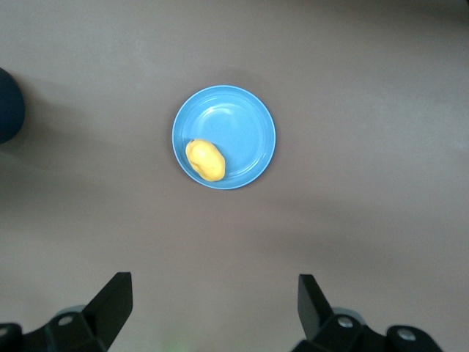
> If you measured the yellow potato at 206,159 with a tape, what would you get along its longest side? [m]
0.089 m
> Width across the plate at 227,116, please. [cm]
19.9 cm
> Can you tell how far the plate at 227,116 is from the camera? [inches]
21.9 in
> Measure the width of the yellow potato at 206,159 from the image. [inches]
2.3 in
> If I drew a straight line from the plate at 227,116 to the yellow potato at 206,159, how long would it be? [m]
0.102 m
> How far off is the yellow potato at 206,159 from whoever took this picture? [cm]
51.7 cm
